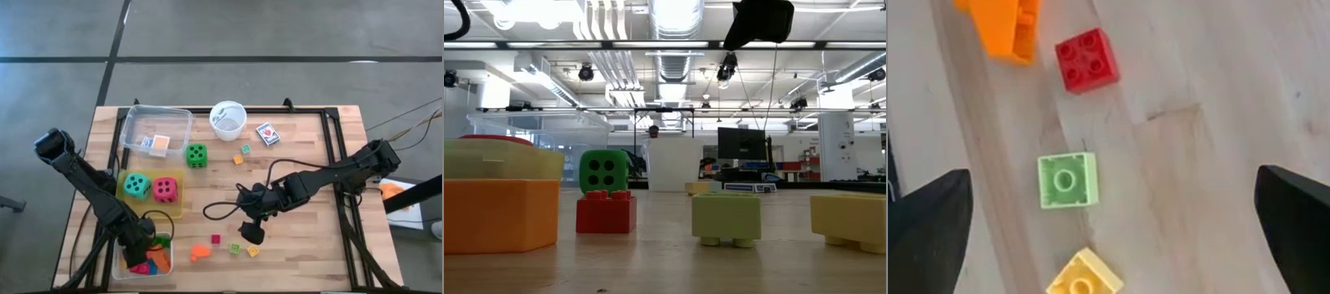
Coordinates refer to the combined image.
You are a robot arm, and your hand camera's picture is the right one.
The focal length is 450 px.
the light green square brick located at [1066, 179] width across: 4 cm.
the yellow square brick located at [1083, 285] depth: 26 cm.
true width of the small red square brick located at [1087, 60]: 3 cm.
